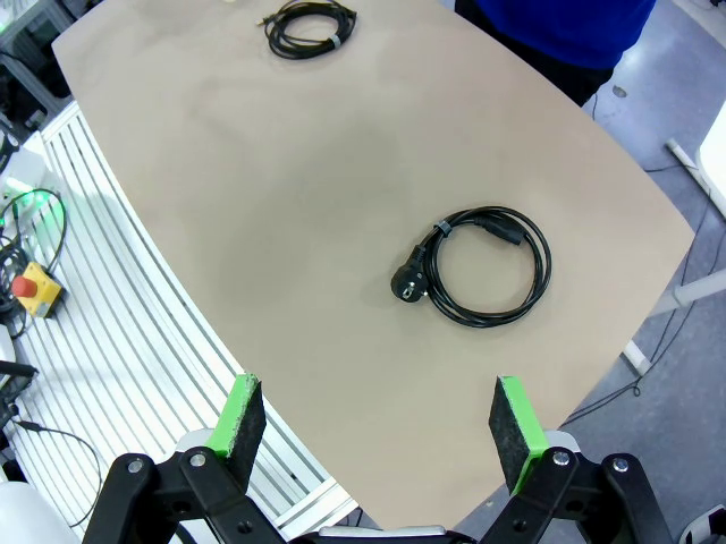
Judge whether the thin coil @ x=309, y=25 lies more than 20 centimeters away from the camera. Yes.
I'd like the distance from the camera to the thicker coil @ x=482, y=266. 47.3 centimeters.
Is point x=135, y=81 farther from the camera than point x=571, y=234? Yes.
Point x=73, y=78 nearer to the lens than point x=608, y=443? Yes.
